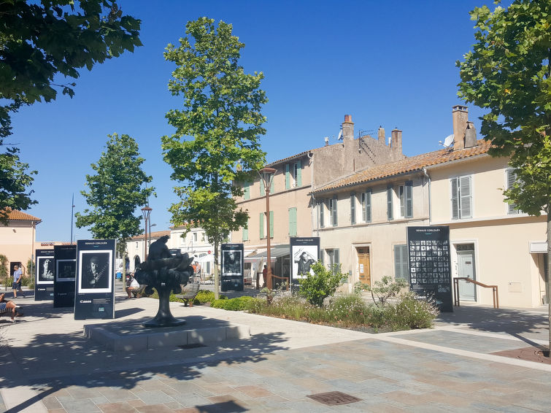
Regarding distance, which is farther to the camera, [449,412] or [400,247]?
[400,247]

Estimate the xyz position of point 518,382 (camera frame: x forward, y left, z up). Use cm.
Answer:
(727, -362, -263)

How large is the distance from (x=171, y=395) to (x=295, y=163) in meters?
26.9

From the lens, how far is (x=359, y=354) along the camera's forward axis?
9555mm

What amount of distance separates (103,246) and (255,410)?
1101cm

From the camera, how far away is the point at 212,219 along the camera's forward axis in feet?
64.3

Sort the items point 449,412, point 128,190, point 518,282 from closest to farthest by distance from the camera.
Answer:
point 449,412 < point 518,282 < point 128,190

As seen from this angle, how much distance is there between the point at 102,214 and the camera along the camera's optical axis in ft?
95.5

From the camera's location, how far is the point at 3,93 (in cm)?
530

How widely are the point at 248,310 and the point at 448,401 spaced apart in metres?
11.5

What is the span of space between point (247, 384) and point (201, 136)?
1308 cm

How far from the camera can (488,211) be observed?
2023cm

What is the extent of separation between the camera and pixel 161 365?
8758 millimetres

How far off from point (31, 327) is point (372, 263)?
17.3 meters

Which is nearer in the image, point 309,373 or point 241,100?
point 309,373

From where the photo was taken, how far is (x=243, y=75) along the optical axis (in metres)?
19.9

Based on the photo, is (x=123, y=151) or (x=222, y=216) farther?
(x=123, y=151)

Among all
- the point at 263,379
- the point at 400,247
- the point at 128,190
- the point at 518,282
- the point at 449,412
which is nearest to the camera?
the point at 449,412

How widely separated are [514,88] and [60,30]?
27.1ft

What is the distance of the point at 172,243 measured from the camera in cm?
6362

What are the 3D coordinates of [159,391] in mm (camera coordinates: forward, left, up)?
(6996, 1665, -2655)

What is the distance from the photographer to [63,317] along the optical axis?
55.0ft

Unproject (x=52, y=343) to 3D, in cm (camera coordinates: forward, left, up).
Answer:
(1137, 521, -319)
